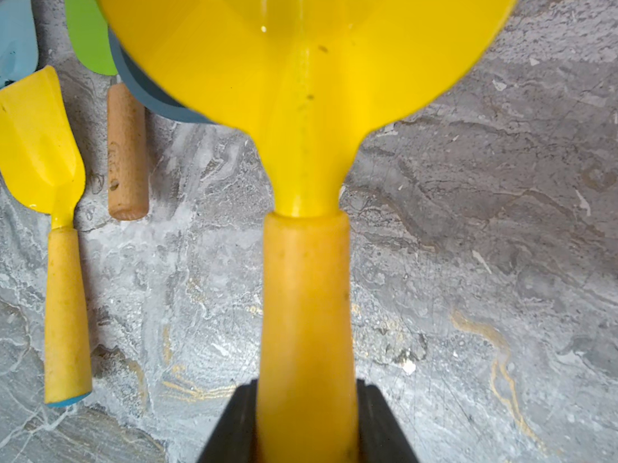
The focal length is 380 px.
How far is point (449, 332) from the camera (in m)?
0.200
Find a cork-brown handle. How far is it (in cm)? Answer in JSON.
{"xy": [127, 156], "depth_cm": 22.3}
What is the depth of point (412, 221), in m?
0.207
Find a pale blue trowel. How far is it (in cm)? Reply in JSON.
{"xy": [0, 48], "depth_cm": 27.9}
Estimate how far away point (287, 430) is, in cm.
6.6
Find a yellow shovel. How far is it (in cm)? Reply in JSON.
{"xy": [23, 114], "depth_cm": 25.6}
